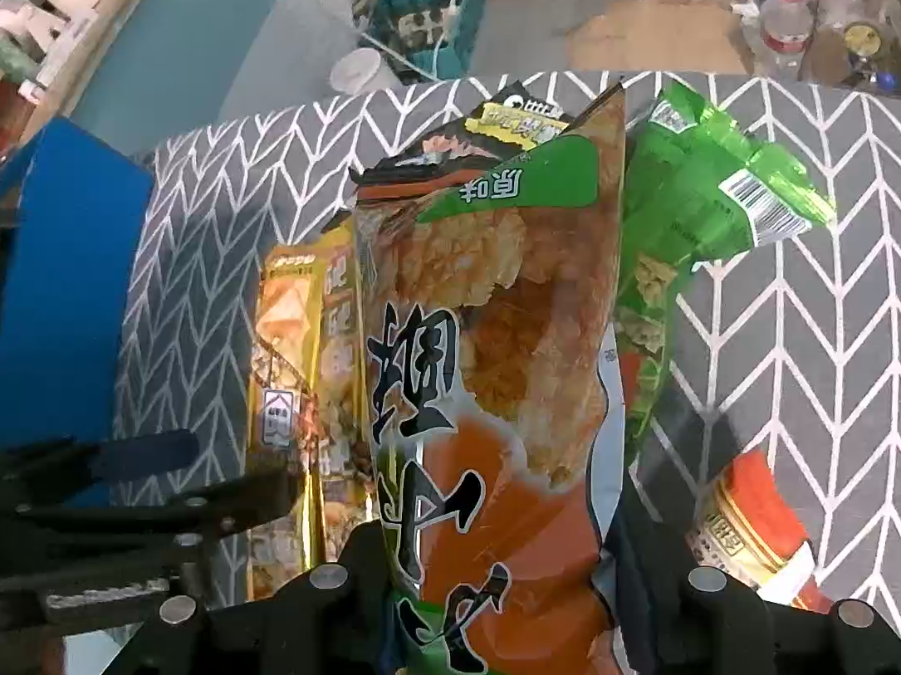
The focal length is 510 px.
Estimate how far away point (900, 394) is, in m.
0.17
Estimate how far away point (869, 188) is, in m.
0.18
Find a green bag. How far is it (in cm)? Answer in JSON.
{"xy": [706, 193], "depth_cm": 14.9}
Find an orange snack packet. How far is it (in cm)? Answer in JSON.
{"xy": [489, 276], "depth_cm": 7.4}
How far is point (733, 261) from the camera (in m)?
0.20
